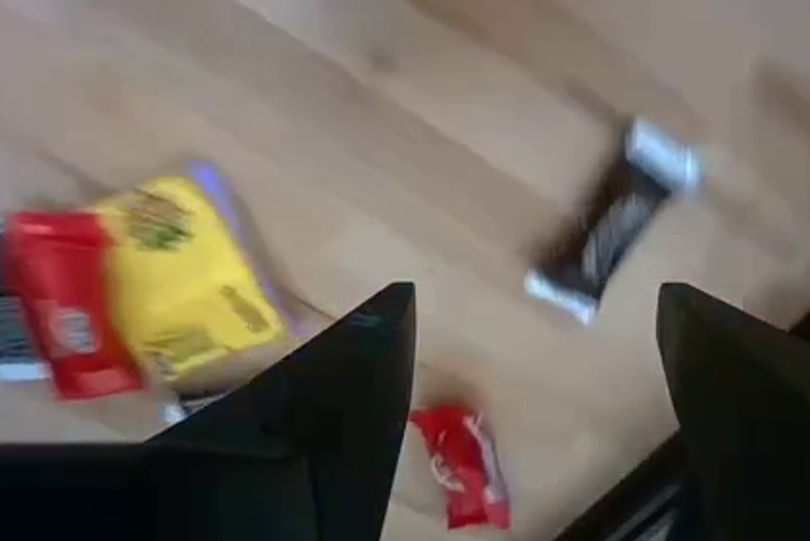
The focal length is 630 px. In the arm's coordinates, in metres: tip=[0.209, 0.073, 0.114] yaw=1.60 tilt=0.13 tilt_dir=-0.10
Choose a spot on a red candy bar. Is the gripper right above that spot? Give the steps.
Red candy bar: at (58, 243)
Spot straight below the gripper: (531, 93)
Offset right in the picture ≈ -0.173 m
Offset up in the picture ≈ -0.051 m
Picture right, in the arm's axes = (cos(yaw), sin(yaw)) = (cos(1.60), sin(1.60)) = (-0.029, 1.000)
Picture up, in the arm's axes = (-sin(yaw), cos(yaw)) = (-1.000, -0.029)
Move = offset right × picture right + offset up × picture up = -0.173 × (-0.029, 1.000) + (-0.051) × (-1.000, -0.029) = (0.056, -0.172) m
New position = tip + move = (0.209, 0.073) + (0.056, -0.172) = (0.265, -0.099) m
Distance to move = √(0.056² + (-0.172)²) = 0.181 m
Lined up (within 0.02 m)? 0.181 ≥ 0.02, so no
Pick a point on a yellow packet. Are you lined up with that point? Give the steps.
Yellow packet: at (195, 312)
Spot straight below the gripper: (531, 93)
Offset right in the picture ≈ -0.133 m
Offset up in the picture ≈ -0.087 m
Picture right, in the arm's axes = (cos(yaw), sin(yaw)) = (cos(1.60), sin(1.60)) = (-0.029, 1.000)
Picture up, in the arm's axes = (-sin(yaw), cos(yaw)) = (-1.000, -0.029)
Move = offset right × picture right + offset up × picture up = -0.133 × (-0.029, 1.000) + (-0.087) × (-1.000, -0.029) = (0.091, -0.130) m
New position = tip + move = (0.209, 0.073) + (0.091, -0.130) = (0.300, -0.057) m
Distance to move = √(0.091² + (-0.130)²) = 0.159 m
Lined up (within 0.02 m)? 0.159 ≥ 0.02, so no
